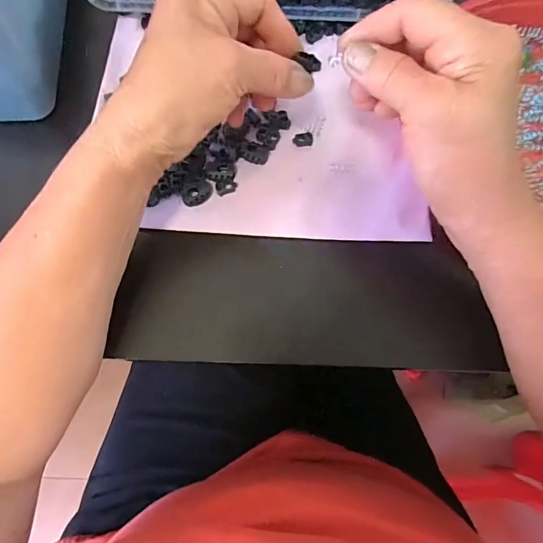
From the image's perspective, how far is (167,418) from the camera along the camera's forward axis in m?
0.425

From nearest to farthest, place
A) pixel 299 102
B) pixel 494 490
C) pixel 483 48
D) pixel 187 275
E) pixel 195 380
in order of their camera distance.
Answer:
pixel 483 48 < pixel 187 275 < pixel 299 102 < pixel 195 380 < pixel 494 490

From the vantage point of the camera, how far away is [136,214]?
25.0 cm

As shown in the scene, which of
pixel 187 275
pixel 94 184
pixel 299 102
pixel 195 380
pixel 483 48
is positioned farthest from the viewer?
pixel 195 380

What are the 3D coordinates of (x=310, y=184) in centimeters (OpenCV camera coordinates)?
(3.0, -6.6, 32.1)

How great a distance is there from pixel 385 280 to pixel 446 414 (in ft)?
2.887

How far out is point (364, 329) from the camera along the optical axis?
0.332 metres

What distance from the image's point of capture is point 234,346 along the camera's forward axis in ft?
1.073

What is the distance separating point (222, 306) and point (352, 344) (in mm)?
106

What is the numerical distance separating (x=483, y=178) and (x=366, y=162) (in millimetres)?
122

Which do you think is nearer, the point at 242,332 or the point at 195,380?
the point at 242,332

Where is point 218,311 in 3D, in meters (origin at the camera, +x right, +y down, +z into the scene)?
(-0.040, 0.031, 0.325)

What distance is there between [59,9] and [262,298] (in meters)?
0.290

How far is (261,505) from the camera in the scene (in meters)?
0.273

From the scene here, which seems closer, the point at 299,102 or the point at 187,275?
the point at 187,275

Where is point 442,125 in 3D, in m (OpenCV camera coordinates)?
(0.080, -0.068, 0.197)

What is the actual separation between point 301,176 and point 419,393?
941 mm

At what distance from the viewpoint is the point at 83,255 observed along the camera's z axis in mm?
230

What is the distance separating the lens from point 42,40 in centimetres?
31.6

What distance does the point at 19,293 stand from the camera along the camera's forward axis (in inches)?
8.93

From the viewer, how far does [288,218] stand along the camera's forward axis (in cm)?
31.4

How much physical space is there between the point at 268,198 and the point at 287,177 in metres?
0.023

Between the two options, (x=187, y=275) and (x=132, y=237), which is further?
(x=187, y=275)
